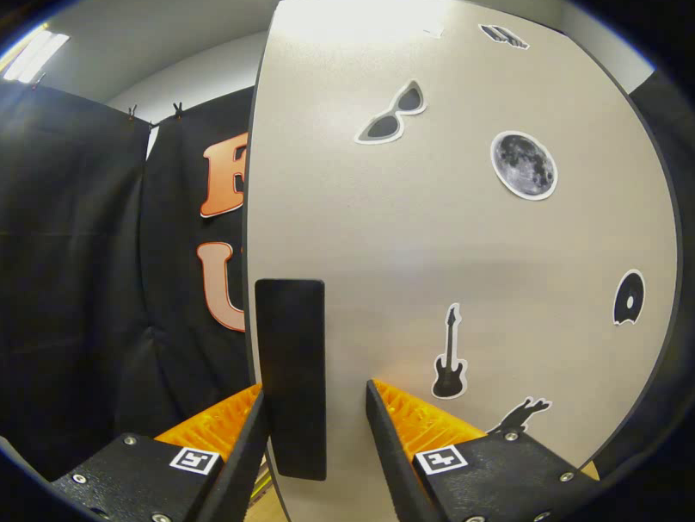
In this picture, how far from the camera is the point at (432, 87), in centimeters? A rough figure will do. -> 13 centimeters.
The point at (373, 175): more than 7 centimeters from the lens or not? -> Yes.
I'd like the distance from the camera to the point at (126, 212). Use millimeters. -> 783 millimeters.
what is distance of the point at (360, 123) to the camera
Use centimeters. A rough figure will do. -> 14 centimeters.
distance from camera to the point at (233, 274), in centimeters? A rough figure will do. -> 72 centimeters.
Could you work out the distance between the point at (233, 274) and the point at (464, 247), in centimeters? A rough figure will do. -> 70 centimeters.
